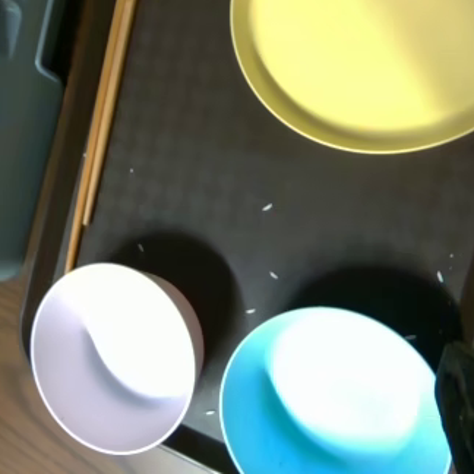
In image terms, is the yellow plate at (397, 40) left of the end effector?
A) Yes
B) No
B
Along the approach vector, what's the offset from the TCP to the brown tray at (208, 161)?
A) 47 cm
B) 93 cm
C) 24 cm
C
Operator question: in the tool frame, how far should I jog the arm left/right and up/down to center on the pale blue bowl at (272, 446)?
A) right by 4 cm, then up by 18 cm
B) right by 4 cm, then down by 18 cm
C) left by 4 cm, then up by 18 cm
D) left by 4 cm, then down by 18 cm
B
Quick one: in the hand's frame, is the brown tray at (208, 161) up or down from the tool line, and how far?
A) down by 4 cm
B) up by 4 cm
A
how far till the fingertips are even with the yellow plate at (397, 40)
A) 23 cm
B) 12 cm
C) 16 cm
A
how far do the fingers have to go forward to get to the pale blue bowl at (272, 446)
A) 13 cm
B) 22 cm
A
